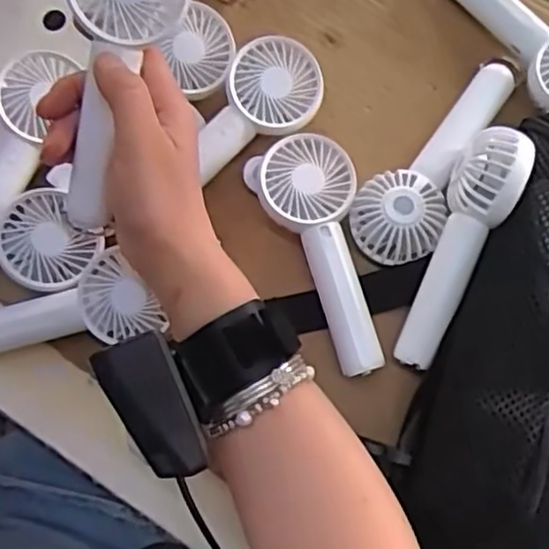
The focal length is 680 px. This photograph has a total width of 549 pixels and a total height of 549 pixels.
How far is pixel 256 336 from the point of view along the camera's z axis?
32.5cm

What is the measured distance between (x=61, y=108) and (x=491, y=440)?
27.0 centimetres

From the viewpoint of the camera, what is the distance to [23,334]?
0.39 m

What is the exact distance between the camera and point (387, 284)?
405 mm

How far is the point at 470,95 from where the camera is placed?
0.42m

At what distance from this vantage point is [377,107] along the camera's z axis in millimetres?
441

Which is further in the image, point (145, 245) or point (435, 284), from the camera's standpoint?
point (435, 284)

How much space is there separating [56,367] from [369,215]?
0.20 metres

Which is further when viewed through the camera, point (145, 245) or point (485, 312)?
point (485, 312)

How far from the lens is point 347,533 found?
306 mm

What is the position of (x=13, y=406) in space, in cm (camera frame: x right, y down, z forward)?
(-15.2, 7.7, 40.7)

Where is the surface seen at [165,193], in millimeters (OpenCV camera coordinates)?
(-51, -38, 322)

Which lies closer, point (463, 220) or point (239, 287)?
point (239, 287)

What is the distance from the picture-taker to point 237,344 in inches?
12.78

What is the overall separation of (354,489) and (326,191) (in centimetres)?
17.3

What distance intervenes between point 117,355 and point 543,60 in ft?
1.01

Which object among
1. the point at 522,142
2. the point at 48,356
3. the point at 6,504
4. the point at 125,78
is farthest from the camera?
the point at 6,504

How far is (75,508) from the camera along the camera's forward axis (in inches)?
19.41

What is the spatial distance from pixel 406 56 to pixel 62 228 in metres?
0.25

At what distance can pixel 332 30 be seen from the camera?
45.9 cm

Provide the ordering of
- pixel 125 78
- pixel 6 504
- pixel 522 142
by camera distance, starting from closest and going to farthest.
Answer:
pixel 125 78
pixel 522 142
pixel 6 504

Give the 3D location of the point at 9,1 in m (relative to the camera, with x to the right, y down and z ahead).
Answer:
(-0.178, -0.184, 0.471)

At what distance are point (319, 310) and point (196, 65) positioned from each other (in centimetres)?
16.9
